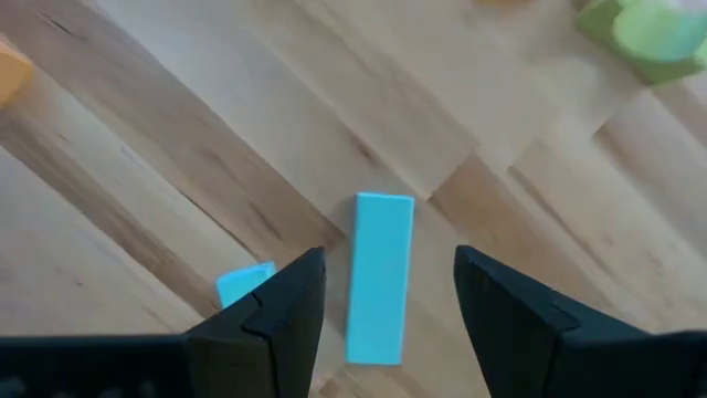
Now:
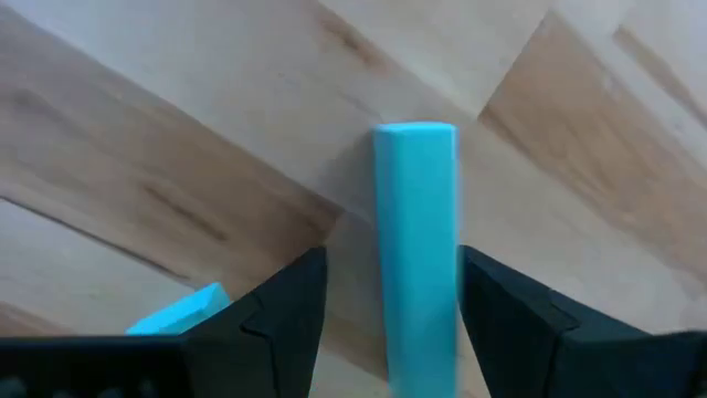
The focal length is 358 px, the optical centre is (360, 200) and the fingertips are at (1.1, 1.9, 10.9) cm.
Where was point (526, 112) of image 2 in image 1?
[455, 203]
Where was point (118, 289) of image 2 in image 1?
[223, 254]
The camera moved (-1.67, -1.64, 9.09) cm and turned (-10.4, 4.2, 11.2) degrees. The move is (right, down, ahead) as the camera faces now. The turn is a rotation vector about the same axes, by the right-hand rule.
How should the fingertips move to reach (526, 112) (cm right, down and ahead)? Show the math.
Match in image 1: (455, 203)
Lens distortion: small
Without the rotation = (455, 203) rotated by (10.4, -4.2, -11.2) degrees = (421, 122)
Disparity in x = 421 − 526 = -105 px
Pixels from centre = 421 − 360 = 61 px
Depth = (focal length × move right − pixels from centre × move ahead) ÷ disparity = (358 × (-1.67) − 61 × 9.09) ÷ (-105) = (-597.86 − 554.49) ÷ (-105) = -1152.35 ÷ (-105) = 11.0 cm
Right of the camera = (x − centre x) × depth ÷ focal length = (526 − 360) × 11.0 ÷ 358 = 5.1 cm
Down from the camera = (y − centre y) × depth ÷ focal length = (112 − 200) × 11.0 ÷ 358 = -2.7 cm
From the fingertips = (right, down, depth) − fingertips = (5.1, -2.7, 11.0) − (1.1, 1.9, 10.9) = (4.0, -4.6, 0.1) cm
Would closing now pinch that exact spot? no
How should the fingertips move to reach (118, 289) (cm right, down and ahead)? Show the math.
Match in image 1: (223, 254)
Lens distortion: small
Without the rotation = (223, 254) rotated by (10.4, -4.2, -11.2) degrees = (202, 218)
Disparity in x = 202 − 118 = 84 px
Pixels from centre = 202 − 360 = -158 px
Depth = (focal length × move right − pixels from centre × move ahead) ÷ disparity = (358 × (-1.67) − (-158) × 9.09) ÷ 84 = (-597.86 − (-1436.22)) ÷ 84 = 838.36 ÷ 84 = 10.0 cm
Right of the camera = (x − centre x) × depth ÷ focal length = (118 − 360) × 10.0 ÷ 358 = -6.8 cm
Down from the camera = (y − centre y) × depth ÷ focal length = (289 − 200) × 10.0 ÷ 358 = 2.5 cm
From the fingertips = (right, down, depth) − fingertips = (-6.8, 2.5, 10.0) − (1.1, 1.9, 10.9) = (-7.9, 0.6, -0.9) cm
Would closing now pinch that exact spot? no
